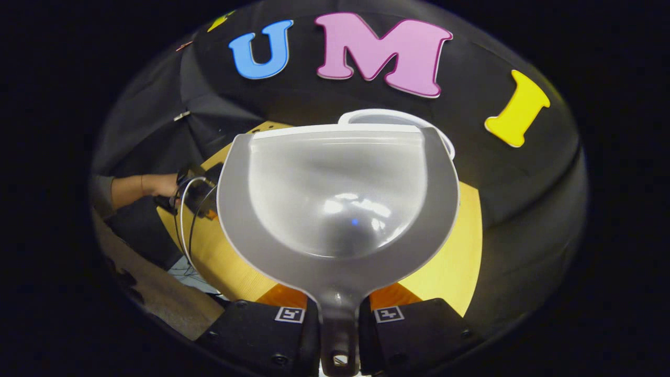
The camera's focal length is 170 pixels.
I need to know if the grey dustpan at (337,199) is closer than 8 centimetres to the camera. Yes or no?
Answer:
No.
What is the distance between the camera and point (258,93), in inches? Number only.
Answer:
22.2
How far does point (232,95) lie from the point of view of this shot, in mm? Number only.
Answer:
606
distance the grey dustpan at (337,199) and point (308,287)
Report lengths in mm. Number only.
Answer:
90
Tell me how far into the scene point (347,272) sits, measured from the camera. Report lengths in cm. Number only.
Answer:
11.4
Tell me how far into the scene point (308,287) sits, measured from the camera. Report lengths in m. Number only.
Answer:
0.092
